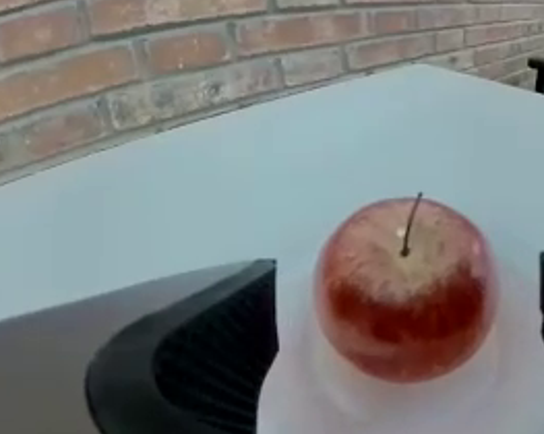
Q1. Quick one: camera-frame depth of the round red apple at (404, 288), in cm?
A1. 10.5

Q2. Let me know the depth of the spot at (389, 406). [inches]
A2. 5.3

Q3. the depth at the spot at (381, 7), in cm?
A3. 43.8

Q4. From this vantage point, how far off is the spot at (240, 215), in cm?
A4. 27.4

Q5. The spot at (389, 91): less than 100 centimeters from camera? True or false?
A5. True.

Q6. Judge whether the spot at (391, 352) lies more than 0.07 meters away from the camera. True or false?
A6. True.

